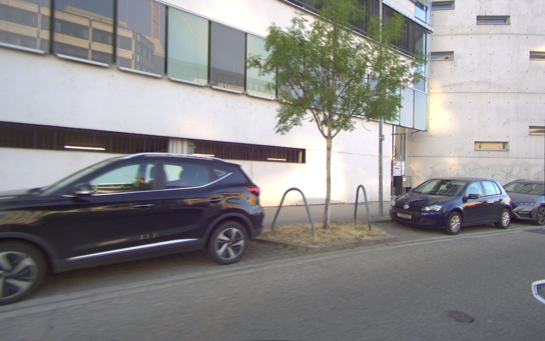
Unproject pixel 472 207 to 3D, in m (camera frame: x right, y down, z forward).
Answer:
(5.45, 0.93, 7.70)

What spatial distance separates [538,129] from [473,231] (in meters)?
16.5

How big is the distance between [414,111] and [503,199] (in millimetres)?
9108

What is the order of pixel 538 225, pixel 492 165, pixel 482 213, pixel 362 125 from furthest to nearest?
pixel 492 165, pixel 362 125, pixel 538 225, pixel 482 213

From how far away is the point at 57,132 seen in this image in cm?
869

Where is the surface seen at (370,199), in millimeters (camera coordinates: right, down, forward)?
(4754, 1286, 13871)

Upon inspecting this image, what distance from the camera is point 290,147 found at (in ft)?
41.0

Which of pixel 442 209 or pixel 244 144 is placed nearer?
pixel 442 209

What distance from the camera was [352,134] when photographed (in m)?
13.6

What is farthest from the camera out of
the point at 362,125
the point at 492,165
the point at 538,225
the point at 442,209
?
the point at 492,165

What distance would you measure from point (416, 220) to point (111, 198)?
23.3 feet

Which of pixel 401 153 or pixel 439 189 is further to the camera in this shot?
pixel 401 153

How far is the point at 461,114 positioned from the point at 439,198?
1385 cm

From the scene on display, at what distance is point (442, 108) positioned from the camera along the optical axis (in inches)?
718

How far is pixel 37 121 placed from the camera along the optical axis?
276 inches

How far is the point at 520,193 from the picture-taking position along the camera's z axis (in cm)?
962

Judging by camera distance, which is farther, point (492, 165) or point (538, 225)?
point (492, 165)

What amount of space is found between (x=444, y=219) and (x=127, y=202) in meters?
7.38

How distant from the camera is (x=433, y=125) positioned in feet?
59.9

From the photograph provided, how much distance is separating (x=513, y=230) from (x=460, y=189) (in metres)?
1.99

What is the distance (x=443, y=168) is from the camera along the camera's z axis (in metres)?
18.1

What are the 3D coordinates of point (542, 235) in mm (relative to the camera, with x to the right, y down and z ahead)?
(7100, 1586, 7393)

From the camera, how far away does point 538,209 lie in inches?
375
